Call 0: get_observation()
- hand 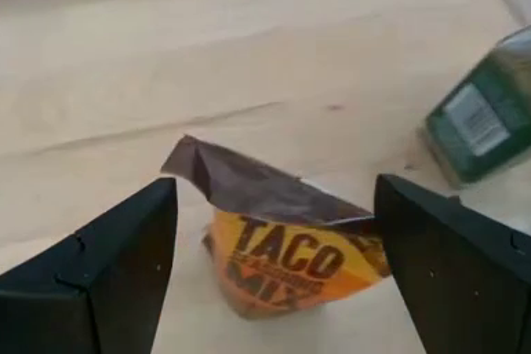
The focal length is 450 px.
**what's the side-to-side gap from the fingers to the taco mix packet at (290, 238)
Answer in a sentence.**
To line the gripper up with the taco mix packet at (290, 238), it needs to move 0.4cm to the right.

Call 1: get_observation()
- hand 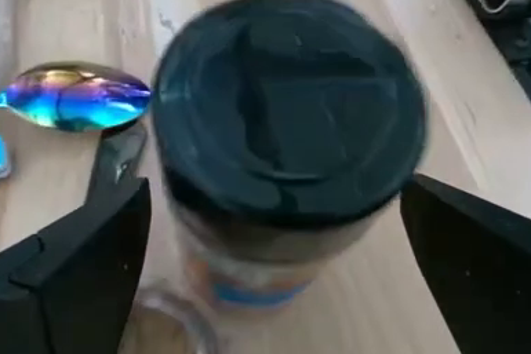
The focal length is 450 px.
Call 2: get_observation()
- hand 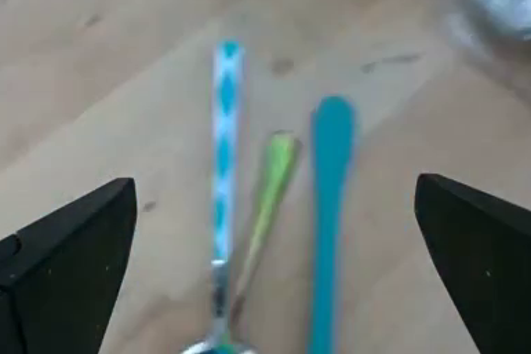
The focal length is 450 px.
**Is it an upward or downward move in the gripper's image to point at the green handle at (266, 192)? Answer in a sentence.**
Pointing the TCP at the green handle at (266, 192) means moving it in the image down.

